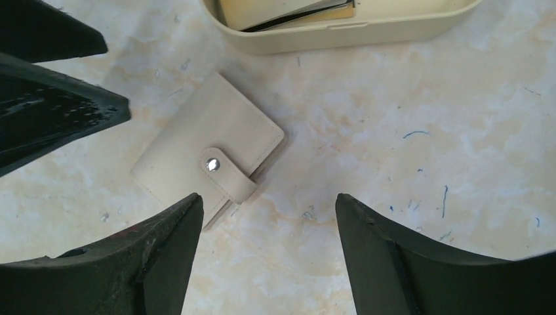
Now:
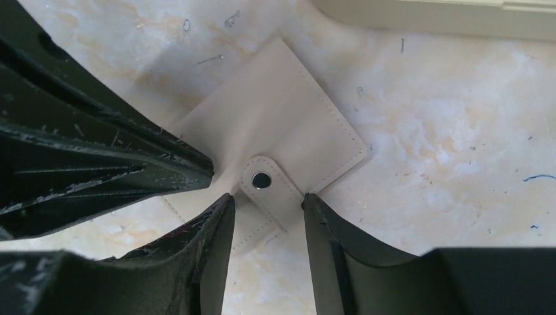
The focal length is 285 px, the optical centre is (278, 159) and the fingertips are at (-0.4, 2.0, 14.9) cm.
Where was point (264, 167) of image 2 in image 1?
[213, 154]
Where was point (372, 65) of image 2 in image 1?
[281, 77]
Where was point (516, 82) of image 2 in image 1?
[379, 71]
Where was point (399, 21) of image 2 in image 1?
[291, 47]
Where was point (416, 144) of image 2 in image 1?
[322, 125]
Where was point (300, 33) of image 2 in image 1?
[231, 65]
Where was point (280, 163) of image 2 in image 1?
[224, 151]
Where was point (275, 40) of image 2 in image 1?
[213, 72]
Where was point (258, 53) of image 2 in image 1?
[203, 83]
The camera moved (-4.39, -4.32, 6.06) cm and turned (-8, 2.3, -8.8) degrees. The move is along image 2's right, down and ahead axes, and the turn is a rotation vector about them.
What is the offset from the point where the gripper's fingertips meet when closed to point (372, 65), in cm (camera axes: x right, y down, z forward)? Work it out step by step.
In image 1: (281, 77)
Lens distortion: small
Corrected for the turn = (281, 77) rotated by (8, -2.3, 8.8) degrees = (286, 33)
Disparity in x = 286 − 372 = -86 px
Pixels from centre = 286 − 278 = 8 px
Depth = (focal length × move right − pixels from centre × move ahead) / disparity = (285 × (-4.39) − 8 × 6.06) / (-86) = (-1251.15 − 48.48) / (-86) = -1299.63 / (-86) = 15.1 cm
Right of the camera = (x − centre x) × depth / focal length = (372 − 278) × 15.1 / 285 = 5.0 cm
Down from the camera = (y − centre y) × depth / focal length = (65 − 159) × 15.1 / 285 = -5.0 cm
Offset = (right, down, depth) − fingertips = (5.0, -5.0, 15.1) − (-0.4, 2.0, 14.9) = (5.4, -7.0, 0.2) cm
Would the fingertips close on that exact spot? no
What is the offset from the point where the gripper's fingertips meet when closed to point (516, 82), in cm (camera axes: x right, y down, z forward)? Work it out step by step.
In image 1: (379, 71)
Lens distortion: small
Corrected for the turn = (379, 71) rotated by (8, -2.3, 8.8) degrees = (387, 44)
Disparity in x = 387 − 516 = -129 px
Pixels from centre = 387 − 278 = 109 px
Depth = (focal length × move right − pixels from centre × move ahead) / disparity = (285 × (-4.39) − 109 × 6.06) / (-129) = (-1251.15 − 660.54) / (-129) = -1911.69 / (-129) = 14.8 cm
Right of the camera ≈ 12.6 cm
Down from the camera ≈ -4.1 cm
Offset = (right, down, depth) − fingertips = (12.6, -4.1, 14.8) − (-0.4, 2.0, 14.9) = (13.0, -6.1, -0.1) cm
Would the fingertips close on that exact spot? no
